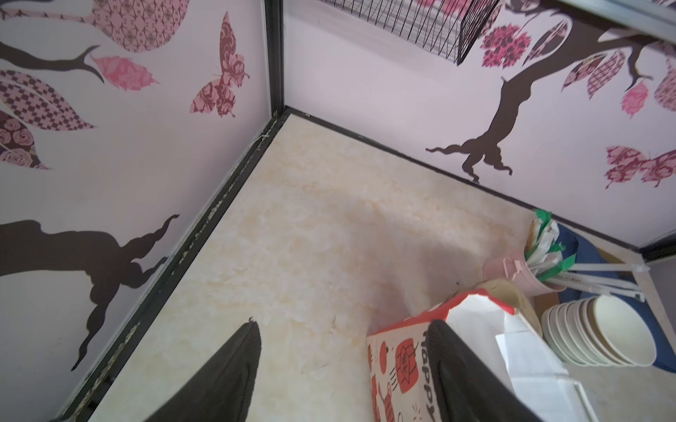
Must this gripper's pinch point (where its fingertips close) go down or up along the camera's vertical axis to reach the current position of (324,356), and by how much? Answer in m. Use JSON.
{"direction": "down", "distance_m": 0.201}

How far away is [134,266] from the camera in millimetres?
400

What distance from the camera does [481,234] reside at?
61.2 cm

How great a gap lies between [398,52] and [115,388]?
75.3cm

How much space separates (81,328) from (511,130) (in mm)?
914

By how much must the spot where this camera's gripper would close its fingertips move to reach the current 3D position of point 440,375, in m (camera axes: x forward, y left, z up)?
(-0.010, -0.036, -0.008)

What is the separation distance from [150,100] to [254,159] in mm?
279

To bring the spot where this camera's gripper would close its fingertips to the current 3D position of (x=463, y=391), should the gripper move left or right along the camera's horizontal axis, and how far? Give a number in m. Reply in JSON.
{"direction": "right", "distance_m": 0.036}

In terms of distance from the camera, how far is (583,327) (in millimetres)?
360

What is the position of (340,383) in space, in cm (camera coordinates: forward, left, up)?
(39.7, 0.1, -28.4)

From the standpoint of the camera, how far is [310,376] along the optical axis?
0.39 meters

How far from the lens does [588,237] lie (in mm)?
699

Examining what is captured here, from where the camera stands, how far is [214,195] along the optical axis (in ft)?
1.84

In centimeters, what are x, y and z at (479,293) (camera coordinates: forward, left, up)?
(24.9, -14.7, -9.0)

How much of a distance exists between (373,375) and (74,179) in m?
0.47

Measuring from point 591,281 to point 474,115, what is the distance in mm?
394

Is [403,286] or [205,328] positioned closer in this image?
[205,328]

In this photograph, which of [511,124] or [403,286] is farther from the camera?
[511,124]

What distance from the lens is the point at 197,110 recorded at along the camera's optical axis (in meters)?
0.42

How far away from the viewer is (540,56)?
0.47m

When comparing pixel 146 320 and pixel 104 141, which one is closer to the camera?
pixel 104 141

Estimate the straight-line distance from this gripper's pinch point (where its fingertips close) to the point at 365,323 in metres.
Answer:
0.40

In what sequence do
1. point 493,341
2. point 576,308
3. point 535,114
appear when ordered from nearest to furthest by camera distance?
point 493,341, point 576,308, point 535,114

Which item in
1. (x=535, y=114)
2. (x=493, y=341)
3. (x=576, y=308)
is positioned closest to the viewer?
(x=493, y=341)

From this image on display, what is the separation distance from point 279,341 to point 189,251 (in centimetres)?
25.0

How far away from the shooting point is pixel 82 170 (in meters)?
0.28

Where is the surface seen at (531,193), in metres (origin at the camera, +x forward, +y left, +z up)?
(0.718, -0.581, 0.025)
